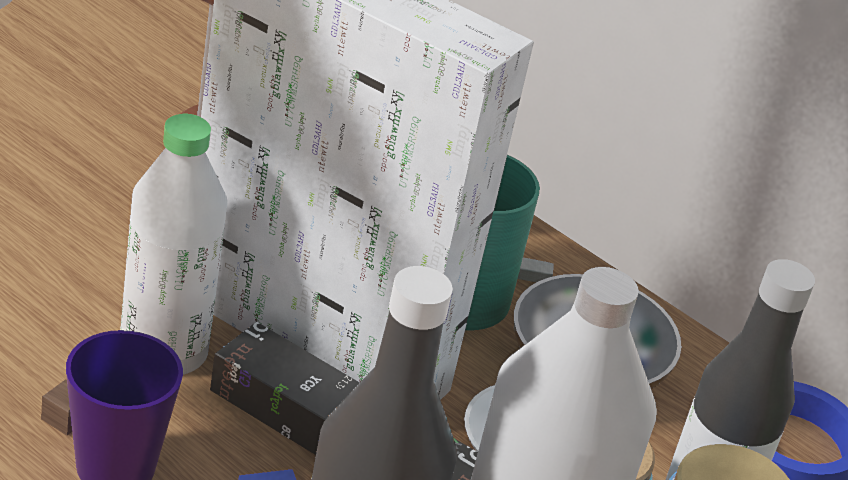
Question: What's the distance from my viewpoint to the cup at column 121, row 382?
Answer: approximately 1.21 m

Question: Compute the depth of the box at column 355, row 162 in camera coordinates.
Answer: approximately 1.20 m

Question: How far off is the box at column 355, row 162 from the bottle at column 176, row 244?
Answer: approximately 0.13 m

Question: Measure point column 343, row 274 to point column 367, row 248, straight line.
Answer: approximately 0.03 m

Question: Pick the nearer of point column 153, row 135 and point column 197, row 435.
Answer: point column 197, row 435

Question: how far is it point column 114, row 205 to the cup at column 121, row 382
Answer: approximately 0.26 m

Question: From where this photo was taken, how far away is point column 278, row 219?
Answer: approximately 1.26 m

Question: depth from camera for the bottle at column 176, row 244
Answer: approximately 1.22 m

